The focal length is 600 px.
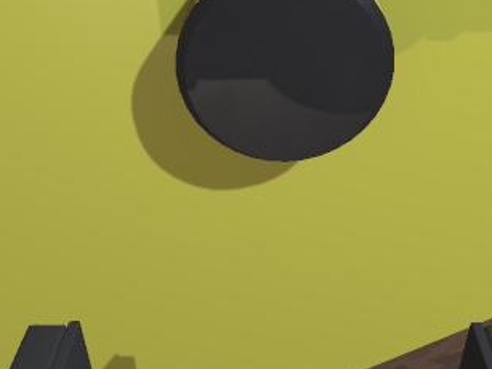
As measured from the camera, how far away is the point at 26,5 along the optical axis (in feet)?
0.81

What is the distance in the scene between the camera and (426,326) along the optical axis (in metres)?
0.36

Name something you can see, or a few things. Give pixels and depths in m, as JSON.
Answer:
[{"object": "can", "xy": [284, 51], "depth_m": 0.221}]

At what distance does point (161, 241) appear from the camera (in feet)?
1.06

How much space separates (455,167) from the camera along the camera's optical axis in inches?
11.53

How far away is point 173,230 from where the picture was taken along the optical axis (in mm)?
319

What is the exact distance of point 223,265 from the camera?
13.16 inches

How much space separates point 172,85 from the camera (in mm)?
269

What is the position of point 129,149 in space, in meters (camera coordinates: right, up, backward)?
(-0.056, 0.017, -0.290)

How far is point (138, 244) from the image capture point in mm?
326
